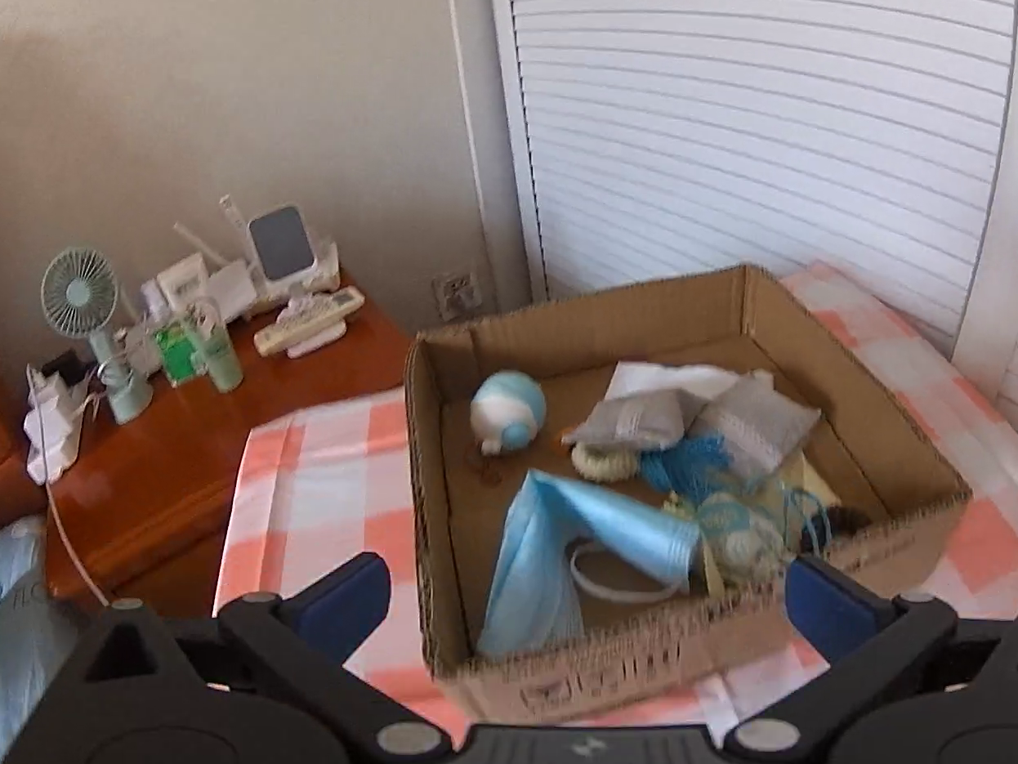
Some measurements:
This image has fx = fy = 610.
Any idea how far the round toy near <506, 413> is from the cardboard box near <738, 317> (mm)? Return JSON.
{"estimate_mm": 200}

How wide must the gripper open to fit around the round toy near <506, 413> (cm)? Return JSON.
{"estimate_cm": 4.6}

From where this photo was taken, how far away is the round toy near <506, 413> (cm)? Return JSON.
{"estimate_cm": 34.8}

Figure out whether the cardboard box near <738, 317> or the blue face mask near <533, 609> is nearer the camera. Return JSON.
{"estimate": "blue face mask"}

